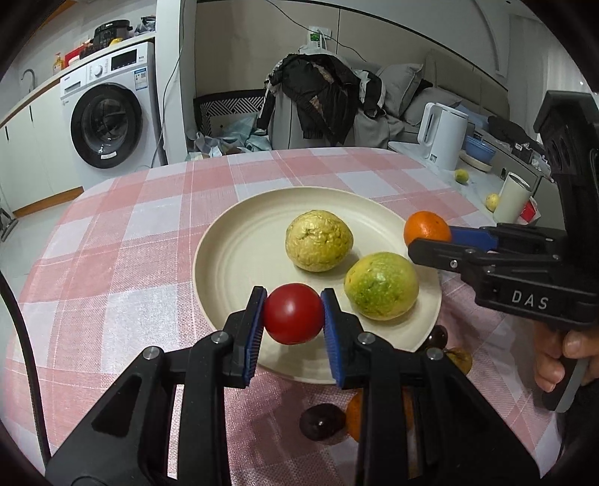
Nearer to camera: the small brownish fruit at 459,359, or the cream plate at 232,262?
The small brownish fruit.
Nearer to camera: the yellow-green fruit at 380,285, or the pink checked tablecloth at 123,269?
The yellow-green fruit.
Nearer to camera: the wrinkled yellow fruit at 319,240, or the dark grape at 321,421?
The dark grape.
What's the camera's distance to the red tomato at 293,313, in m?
~0.10 meters.
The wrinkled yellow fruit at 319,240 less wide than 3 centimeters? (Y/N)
N.
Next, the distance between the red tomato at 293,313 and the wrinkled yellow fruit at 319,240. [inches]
~3 inches.
